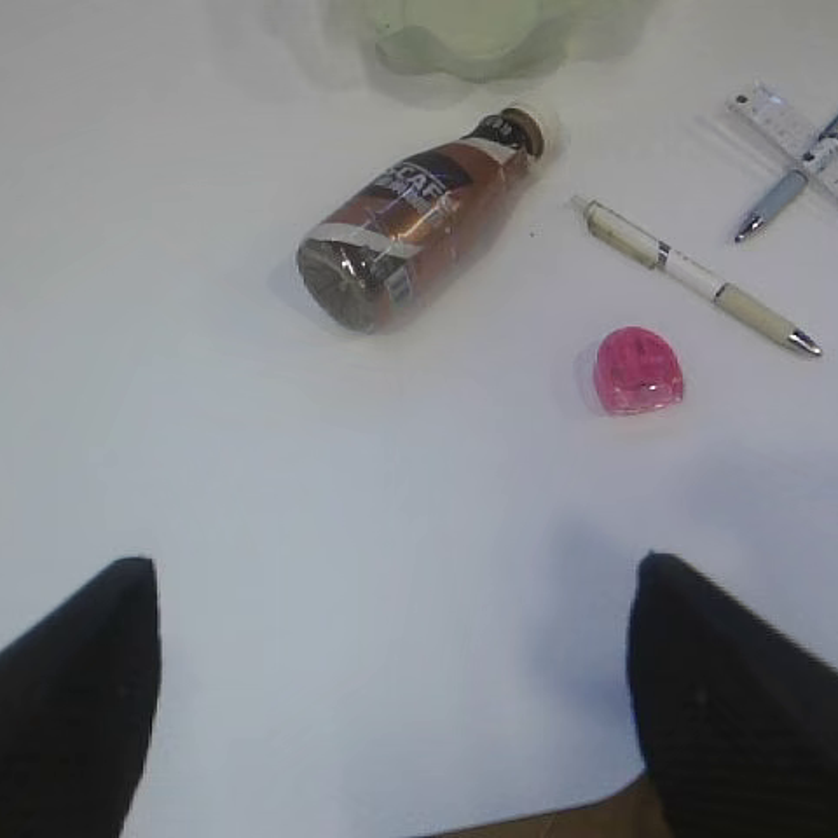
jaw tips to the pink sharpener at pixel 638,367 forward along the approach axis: 28cm.
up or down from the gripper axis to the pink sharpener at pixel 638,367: Down.
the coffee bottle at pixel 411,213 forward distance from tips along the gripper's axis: 32cm.
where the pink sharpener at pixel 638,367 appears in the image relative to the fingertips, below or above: Above.
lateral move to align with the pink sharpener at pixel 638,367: Right 12cm.
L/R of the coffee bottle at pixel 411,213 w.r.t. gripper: Right.
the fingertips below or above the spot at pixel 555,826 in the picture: Above.
